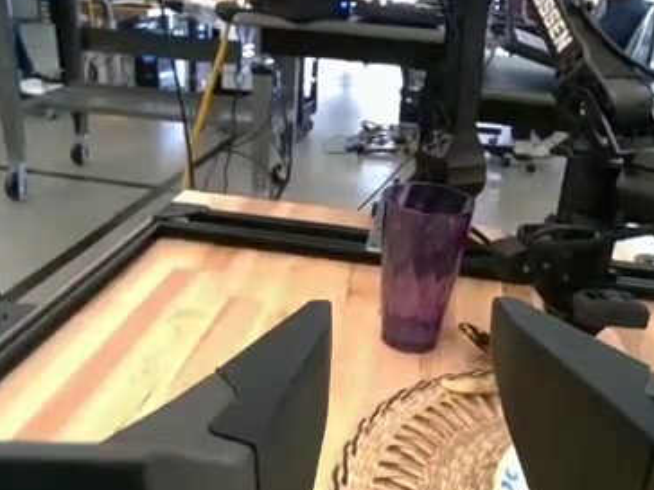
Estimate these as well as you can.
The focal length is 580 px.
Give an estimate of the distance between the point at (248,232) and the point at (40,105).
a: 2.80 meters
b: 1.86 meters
a
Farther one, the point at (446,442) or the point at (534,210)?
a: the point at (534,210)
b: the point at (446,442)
a
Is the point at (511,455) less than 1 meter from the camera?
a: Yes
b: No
a
